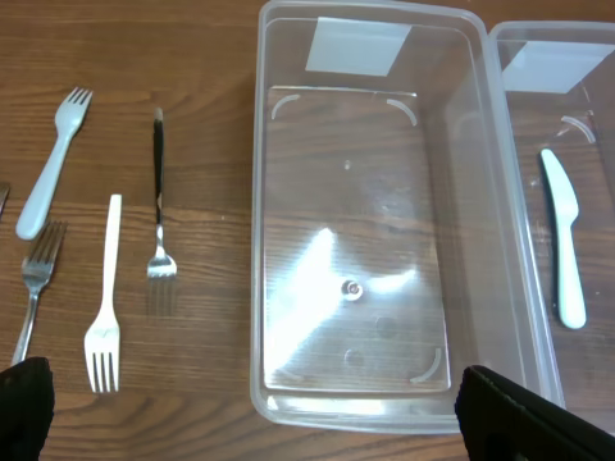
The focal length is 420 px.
[INFO] the white plastic utensil at 565,200 horizontal offset from tool tip: right: 29.2 cm
[INFO] the white plastic utensil at 565,200 ahead of fingertips along the tool axis: 29.4 cm
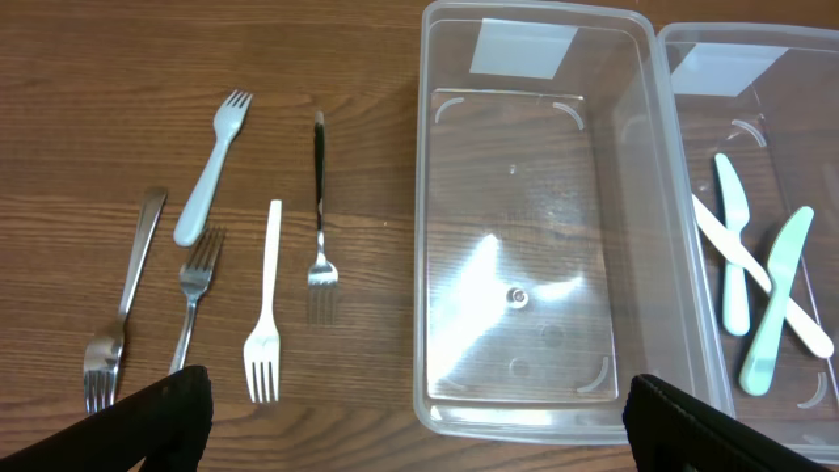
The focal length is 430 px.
[INFO] the white knife at 736,300 horizontal offset from tool tip: right: 27.0 cm
[INFO] the white plastic utensil at 762,355 ahead of fingertips along the tool axis: 19.8 cm
